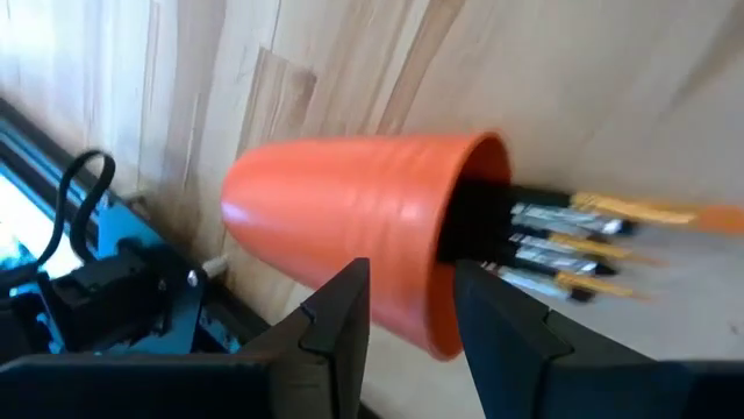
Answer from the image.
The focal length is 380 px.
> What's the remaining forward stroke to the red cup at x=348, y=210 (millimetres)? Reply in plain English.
Along where the gripper points, the separation between its tips and the red cup at x=348, y=210 is 23 mm.
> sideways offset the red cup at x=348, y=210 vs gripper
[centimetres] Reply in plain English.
The horizontal offset in the image from the tool tip to the red cup at x=348, y=210 is 1.9 cm to the left.
